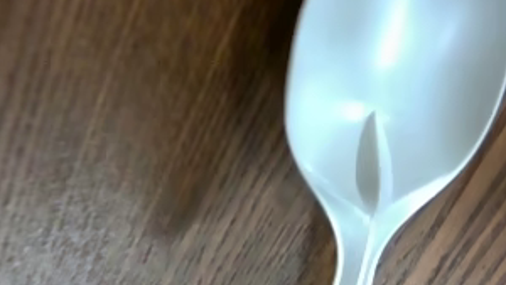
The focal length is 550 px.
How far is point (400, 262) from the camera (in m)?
0.117
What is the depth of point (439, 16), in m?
0.088
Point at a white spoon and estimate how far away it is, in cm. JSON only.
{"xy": [410, 16], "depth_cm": 8.7}
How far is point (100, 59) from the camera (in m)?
0.098
